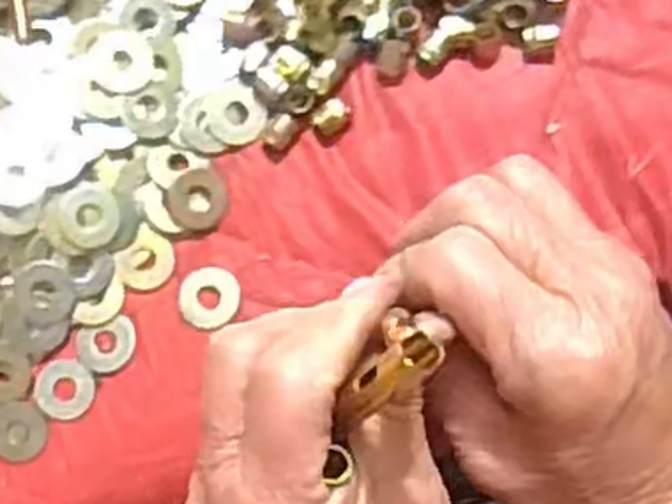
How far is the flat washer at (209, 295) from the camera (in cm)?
37.5
